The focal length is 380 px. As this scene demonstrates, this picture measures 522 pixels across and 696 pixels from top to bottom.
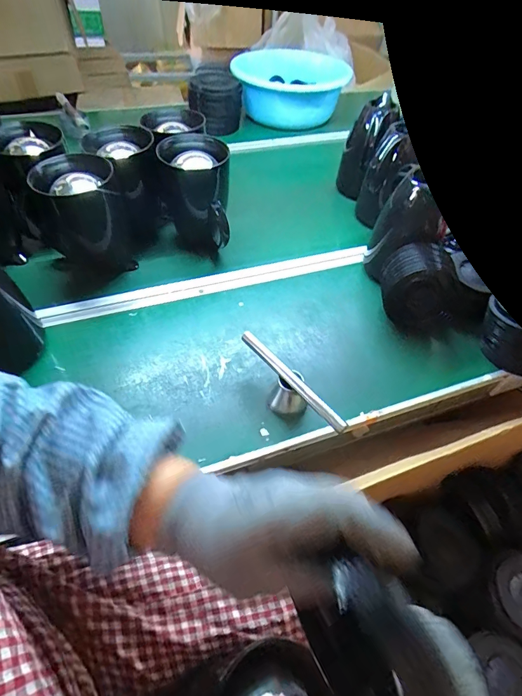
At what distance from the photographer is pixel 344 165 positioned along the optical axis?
3.198 ft

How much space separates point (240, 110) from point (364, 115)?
1.674 ft

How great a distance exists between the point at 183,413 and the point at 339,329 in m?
0.317

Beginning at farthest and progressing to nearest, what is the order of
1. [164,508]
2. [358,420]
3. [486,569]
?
1. [486,569]
2. [358,420]
3. [164,508]

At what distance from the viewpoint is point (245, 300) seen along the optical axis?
0.723 meters

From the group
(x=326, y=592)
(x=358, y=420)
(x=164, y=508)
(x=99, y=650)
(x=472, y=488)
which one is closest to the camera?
(x=326, y=592)

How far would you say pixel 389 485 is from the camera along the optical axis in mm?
579

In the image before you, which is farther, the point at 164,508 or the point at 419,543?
the point at 419,543

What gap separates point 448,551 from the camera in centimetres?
65.3

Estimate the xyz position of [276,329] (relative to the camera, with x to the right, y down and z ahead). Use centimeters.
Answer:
(2.8, -3.3, 68.2)

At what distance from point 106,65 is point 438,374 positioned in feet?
6.411

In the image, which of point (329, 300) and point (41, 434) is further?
point (329, 300)

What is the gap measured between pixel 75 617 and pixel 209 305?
1.640 ft

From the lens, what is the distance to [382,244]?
747mm

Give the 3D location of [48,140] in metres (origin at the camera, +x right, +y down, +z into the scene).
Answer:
(-0.401, -0.392, 0.723)

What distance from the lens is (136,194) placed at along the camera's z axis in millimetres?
764

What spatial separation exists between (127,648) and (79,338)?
0.476 meters

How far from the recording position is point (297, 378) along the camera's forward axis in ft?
1.750

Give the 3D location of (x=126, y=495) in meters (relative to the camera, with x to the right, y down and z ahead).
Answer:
(-0.085, 0.093, 0.240)

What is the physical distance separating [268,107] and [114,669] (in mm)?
1410

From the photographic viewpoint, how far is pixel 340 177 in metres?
1.005

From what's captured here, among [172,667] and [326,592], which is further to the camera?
[172,667]

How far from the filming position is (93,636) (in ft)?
1.012
